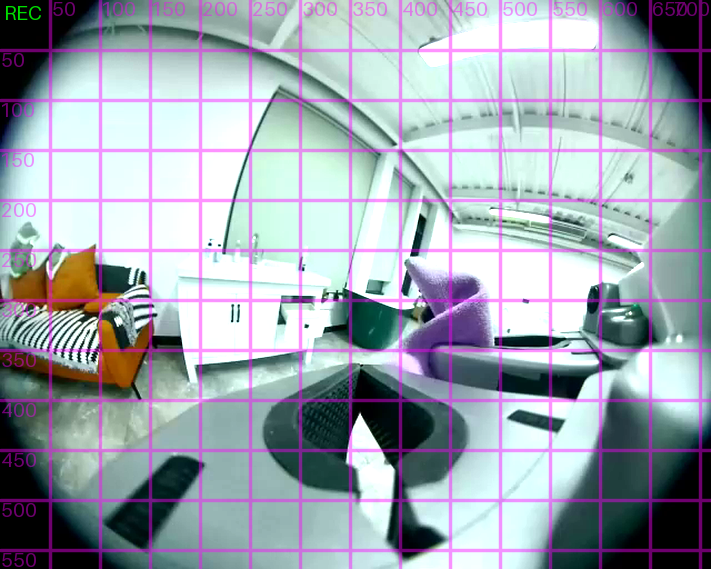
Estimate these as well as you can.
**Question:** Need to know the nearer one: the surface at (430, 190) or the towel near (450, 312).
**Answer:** towel near (450, 312)

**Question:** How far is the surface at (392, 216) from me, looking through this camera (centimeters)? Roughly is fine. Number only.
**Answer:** 265

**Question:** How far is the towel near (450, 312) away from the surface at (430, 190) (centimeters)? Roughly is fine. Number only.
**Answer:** 362

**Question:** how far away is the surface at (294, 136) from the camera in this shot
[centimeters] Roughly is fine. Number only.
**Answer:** 132

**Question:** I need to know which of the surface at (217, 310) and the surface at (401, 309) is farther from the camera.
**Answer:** surface at (401, 309)

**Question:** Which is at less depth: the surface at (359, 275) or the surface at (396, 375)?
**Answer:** surface at (396, 375)

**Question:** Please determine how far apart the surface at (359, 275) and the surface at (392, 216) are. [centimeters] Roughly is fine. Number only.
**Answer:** 121

